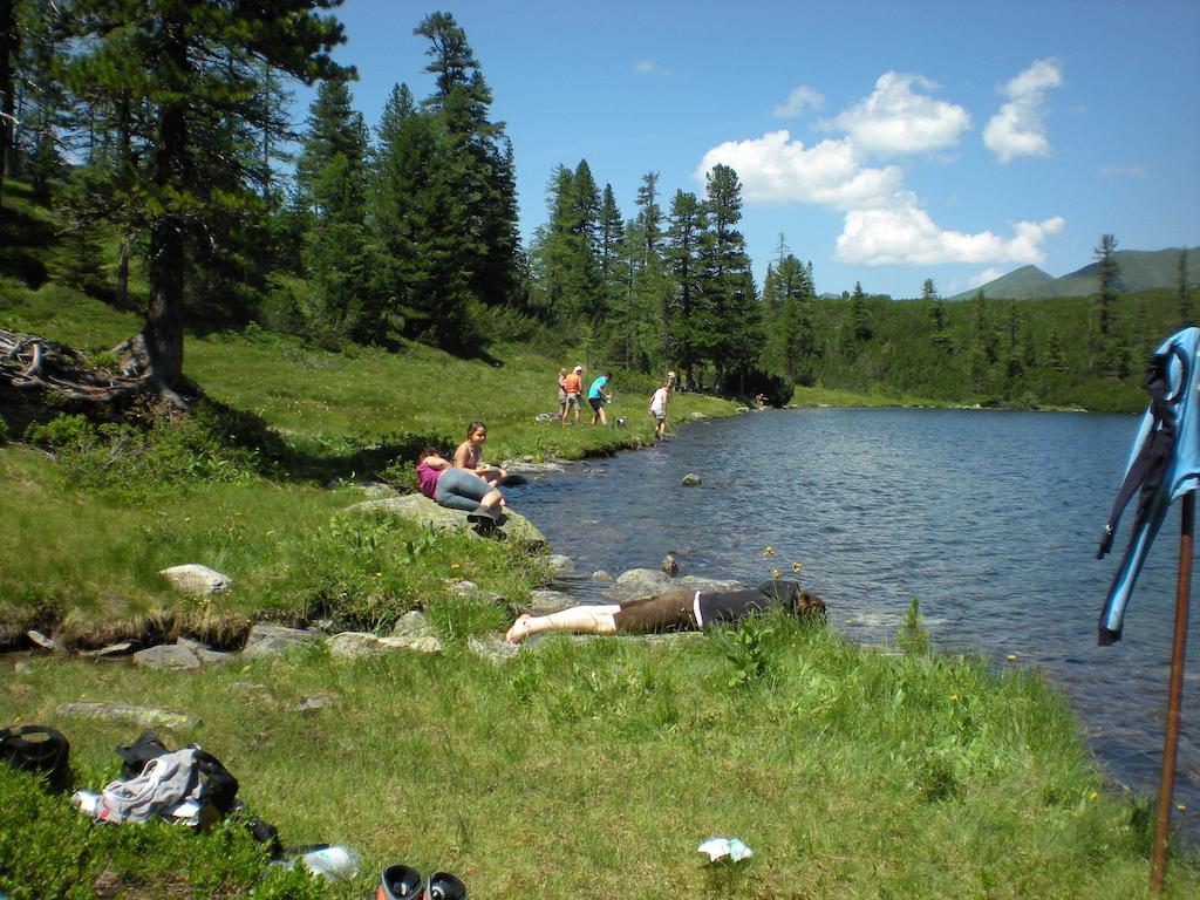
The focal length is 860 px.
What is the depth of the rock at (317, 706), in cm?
755.7
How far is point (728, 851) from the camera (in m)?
5.27
